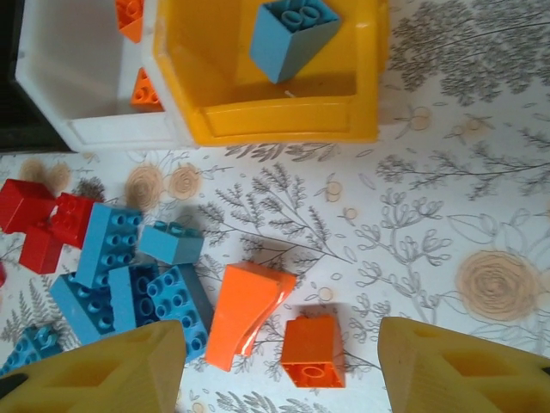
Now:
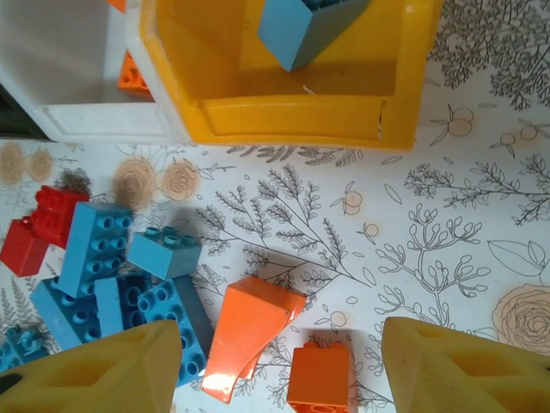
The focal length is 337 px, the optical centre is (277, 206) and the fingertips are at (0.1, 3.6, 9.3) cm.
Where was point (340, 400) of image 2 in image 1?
[327, 358]
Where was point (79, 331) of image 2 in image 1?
[94, 319]
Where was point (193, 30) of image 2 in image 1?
[196, 51]
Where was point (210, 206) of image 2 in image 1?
[211, 202]
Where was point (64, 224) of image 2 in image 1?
[81, 225]
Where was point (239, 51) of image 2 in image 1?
[234, 69]
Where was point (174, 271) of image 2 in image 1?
[180, 258]
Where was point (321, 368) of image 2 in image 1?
[310, 334]
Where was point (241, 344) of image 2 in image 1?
[239, 317]
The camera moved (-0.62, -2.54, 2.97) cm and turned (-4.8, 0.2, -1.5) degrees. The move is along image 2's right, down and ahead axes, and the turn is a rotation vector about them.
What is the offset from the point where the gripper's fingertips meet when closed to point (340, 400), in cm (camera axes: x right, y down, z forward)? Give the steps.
Same point in image 1: (327, 358)
Lens distortion: small
Without the rotation = (327, 358) rotated by (4.8, -0.2, 1.5) degrees = (321, 326)
Parallax in y = 326 - 400 = -74 px
Pixels from centre = 326 - 206 = 120 px
Depth = (focal length * move down - pixels from centre * move ahead) / parallax = (337 * (-2.54) - 120 * 2.97) / (-74) = (-855.98 - 356.4) / (-74) = -1212.38 / (-74) = 16.4 cm
Right of the camera ~ 3.1 cm
Down from the camera ~ 9.6 cm
From the fingertips = (right, down, depth) - fingertips = (3.1, 9.6, 16.4) - (0.1, 3.6, 9.3) = (3.0, 6.0, 7.1) cm
Between the fingers? no
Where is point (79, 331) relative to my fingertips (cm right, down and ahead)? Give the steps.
Same point in image 1: (94, 319)
Lens distortion: small
Without the rotation = (94, 319) rotated by (4.8, -0.2, 1.5) degrees = (94, 284)
Parallax in y = 284 - 331 = -47 px
Pixels from centre = 284 - 206 = 78 px
Depth = (focal length * move down - pixels from centre * move ahead) / parallax = (337 * (-2.54) - 78 * 2.97) / (-47) = (-855.98 - 231.66) / (-47) = -1087.64 / (-47) = 23.1 cm
Right of the camera ~ -13.7 cm
Down from the camera ~ 8.8 cm
From the fingertips = (right, down, depth) - fingertips = (-13.7, 8.8, 23.1) - (0.1, 3.6, 9.3) = (-13.8, 5.2, 13.8) cm
Between the fingers? no
